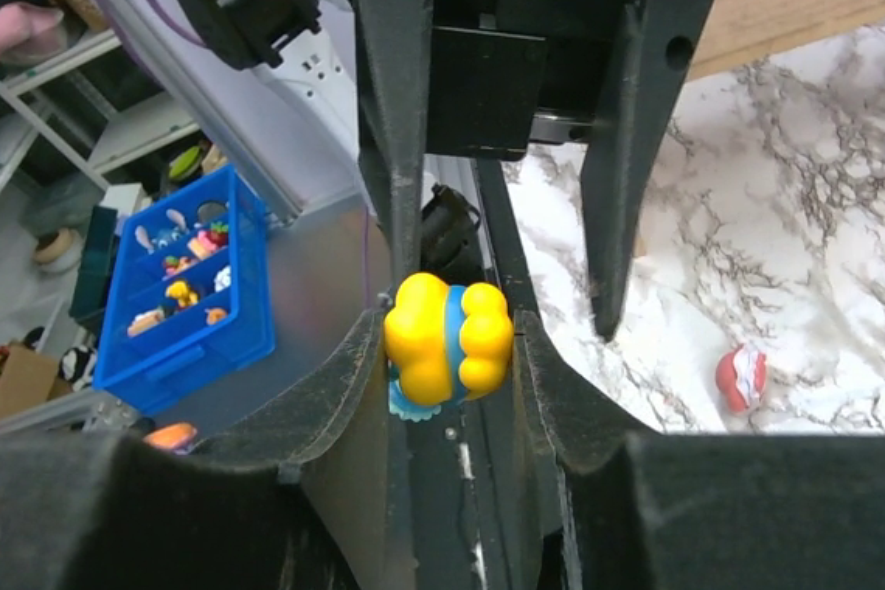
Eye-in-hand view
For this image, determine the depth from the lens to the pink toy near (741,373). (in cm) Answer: 47.4 centimeters
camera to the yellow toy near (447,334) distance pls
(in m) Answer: 0.131 meters
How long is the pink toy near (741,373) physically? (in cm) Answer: 5.3 centimeters
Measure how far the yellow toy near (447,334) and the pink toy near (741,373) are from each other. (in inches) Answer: 16.2 inches
